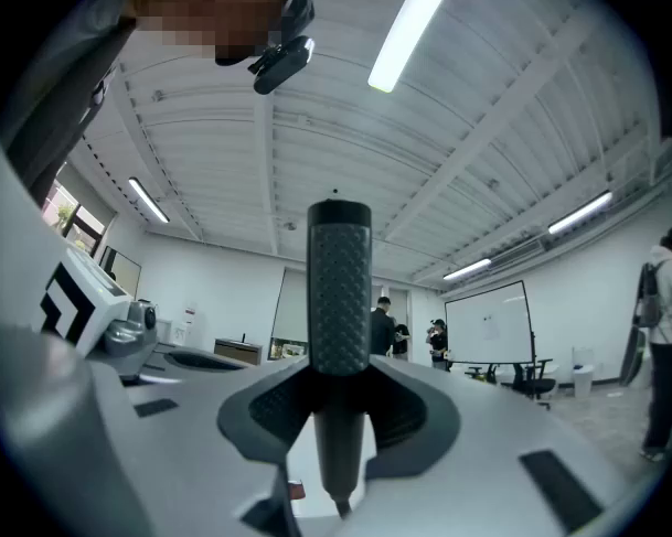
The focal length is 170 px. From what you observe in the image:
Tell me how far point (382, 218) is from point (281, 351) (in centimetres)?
319.2

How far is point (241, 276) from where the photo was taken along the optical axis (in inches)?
131.67

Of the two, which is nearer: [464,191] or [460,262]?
[464,191]

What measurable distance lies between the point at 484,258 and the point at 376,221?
2238 millimetres

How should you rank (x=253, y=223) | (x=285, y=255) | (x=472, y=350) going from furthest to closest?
(x=285, y=255) > (x=253, y=223) > (x=472, y=350)

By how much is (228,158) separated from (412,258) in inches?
146.88

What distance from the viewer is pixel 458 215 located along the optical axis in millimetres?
2134

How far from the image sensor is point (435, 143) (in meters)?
1.30

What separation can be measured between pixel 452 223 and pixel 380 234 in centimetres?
124.1

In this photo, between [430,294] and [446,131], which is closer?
[446,131]

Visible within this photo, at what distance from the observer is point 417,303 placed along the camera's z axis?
421.1 centimetres

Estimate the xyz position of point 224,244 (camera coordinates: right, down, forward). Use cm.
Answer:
(-247.2, -54.3, 332.5)

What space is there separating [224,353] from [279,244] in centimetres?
238.8

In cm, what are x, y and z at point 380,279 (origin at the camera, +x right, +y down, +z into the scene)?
(115.7, 29.0, 427.6)

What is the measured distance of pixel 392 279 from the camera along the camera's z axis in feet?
13.57

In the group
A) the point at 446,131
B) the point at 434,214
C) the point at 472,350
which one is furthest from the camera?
the point at 434,214

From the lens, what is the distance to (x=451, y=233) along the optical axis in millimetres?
2532

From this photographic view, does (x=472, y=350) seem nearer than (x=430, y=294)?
Yes

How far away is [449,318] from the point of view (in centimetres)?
211.6

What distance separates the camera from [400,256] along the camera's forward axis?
11.471 feet

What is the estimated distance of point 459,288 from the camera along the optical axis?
375.9 centimetres

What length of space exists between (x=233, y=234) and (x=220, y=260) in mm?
670

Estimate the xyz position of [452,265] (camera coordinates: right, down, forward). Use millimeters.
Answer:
(2455, -77, 3066)
